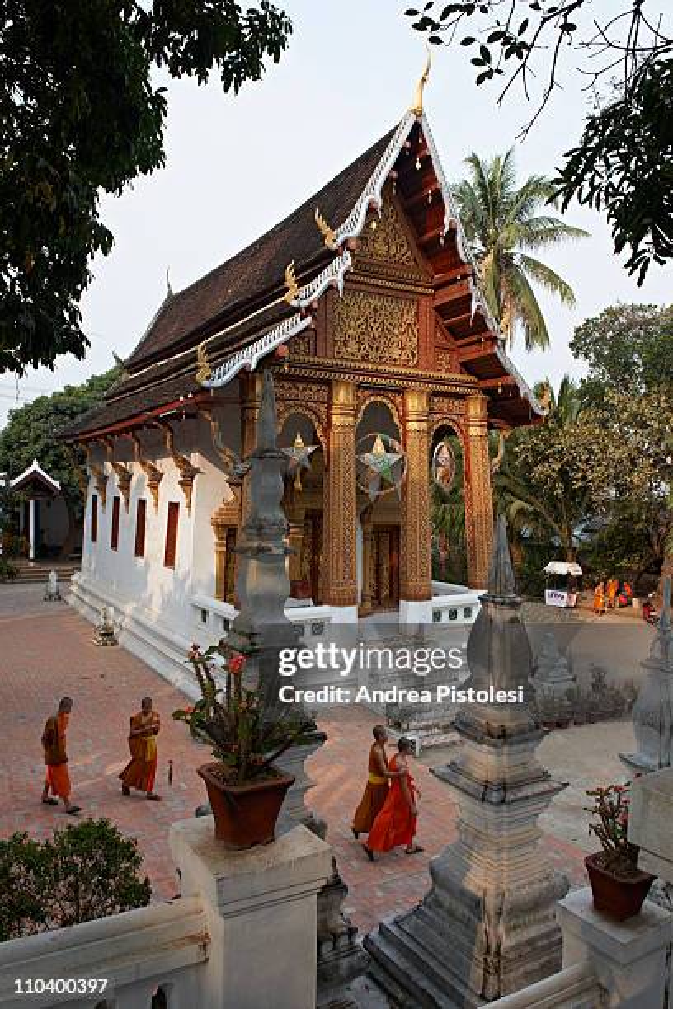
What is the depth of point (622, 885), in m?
2.834
